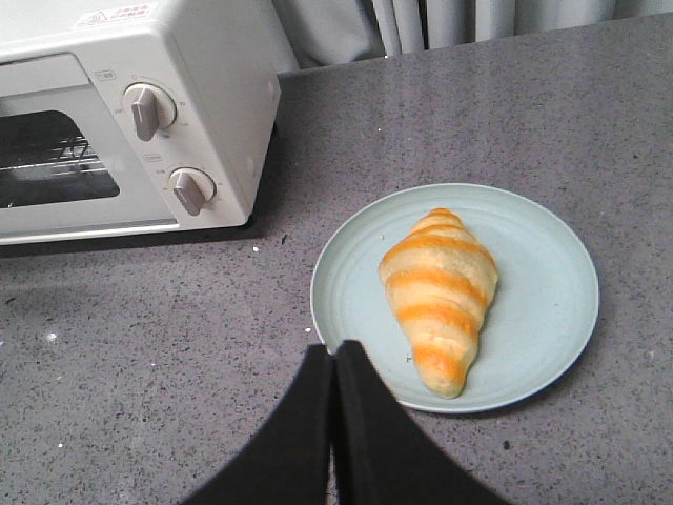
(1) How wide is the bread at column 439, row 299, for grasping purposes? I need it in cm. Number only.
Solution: 7.6
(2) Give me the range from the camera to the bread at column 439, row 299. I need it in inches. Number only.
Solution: 13.5
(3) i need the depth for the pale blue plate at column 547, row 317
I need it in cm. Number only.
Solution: 36.1
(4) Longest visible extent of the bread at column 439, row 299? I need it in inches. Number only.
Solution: 4.4
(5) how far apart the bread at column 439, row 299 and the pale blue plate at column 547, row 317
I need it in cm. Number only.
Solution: 8.2
